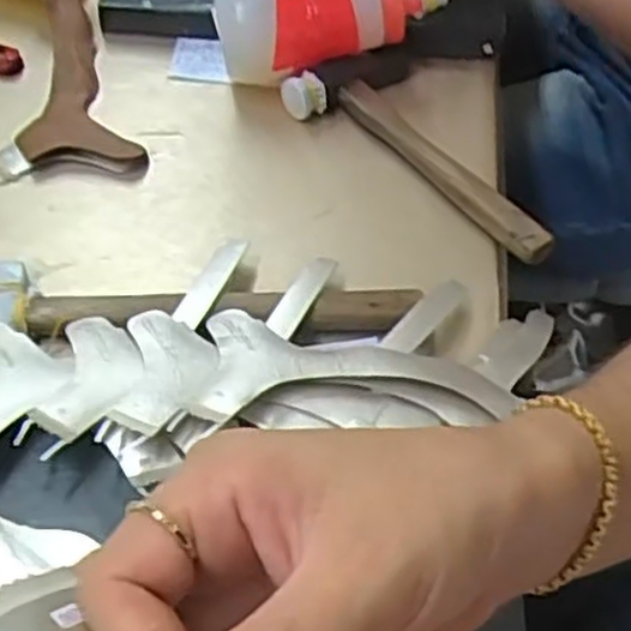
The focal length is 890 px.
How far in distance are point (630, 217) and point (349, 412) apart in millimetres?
418

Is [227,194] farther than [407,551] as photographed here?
Yes

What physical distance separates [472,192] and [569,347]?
2.203 feet

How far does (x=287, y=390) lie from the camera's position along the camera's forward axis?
459 millimetres

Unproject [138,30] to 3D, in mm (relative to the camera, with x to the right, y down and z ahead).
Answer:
(-129, -205, 689)

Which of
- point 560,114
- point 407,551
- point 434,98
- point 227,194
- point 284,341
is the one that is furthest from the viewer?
point 560,114

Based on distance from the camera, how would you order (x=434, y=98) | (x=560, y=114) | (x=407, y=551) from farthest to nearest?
(x=560, y=114), (x=434, y=98), (x=407, y=551)

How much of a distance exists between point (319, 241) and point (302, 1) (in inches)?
6.56

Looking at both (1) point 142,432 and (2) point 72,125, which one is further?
(2) point 72,125

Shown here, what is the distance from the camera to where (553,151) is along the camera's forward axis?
0.78 m

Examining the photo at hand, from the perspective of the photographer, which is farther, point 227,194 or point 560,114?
point 560,114

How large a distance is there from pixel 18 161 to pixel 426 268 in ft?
0.91

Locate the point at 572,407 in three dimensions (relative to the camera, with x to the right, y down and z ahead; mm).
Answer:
(74, 27, 253)

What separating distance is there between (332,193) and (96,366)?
21.4 centimetres

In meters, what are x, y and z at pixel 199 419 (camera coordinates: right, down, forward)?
(-0.057, 0.053, 0.439)

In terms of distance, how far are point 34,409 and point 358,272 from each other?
0.723 feet

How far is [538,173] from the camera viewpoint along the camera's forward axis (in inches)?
30.93

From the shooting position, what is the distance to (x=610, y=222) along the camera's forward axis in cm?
77.7

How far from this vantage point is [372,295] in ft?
1.72

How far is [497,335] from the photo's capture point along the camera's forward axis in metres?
0.53

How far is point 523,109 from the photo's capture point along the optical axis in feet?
2.67

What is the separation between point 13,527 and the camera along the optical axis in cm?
41.0

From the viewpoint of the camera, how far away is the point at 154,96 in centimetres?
66.0
